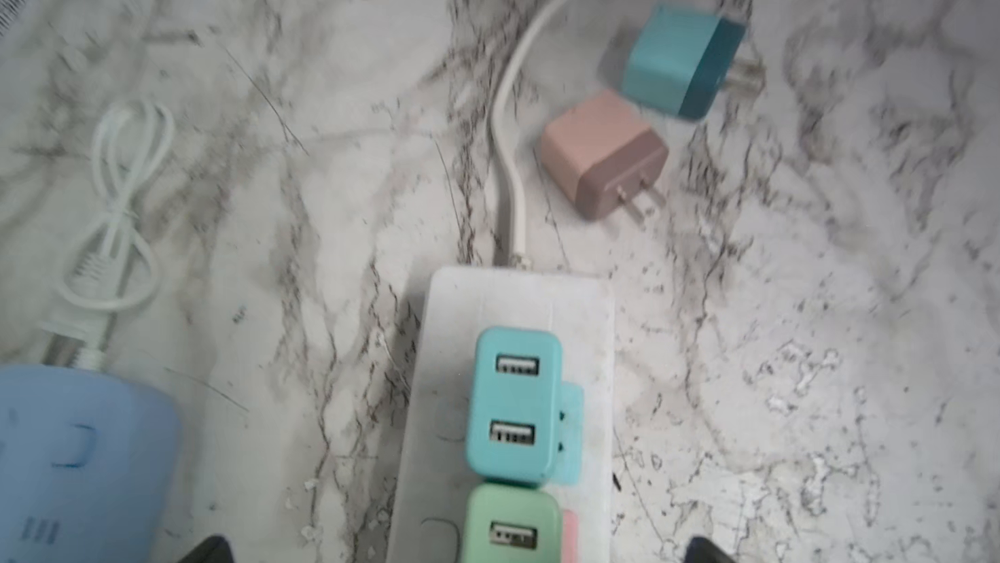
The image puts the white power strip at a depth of 7.1 inches.
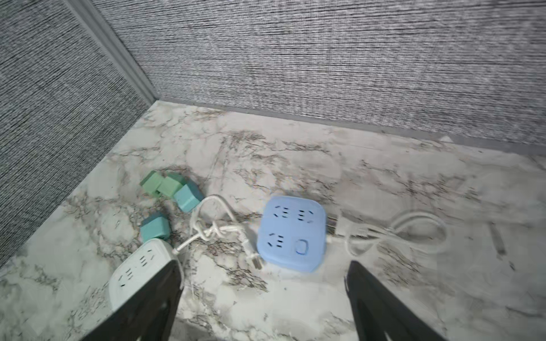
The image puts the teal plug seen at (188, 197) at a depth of 14.5 inches.
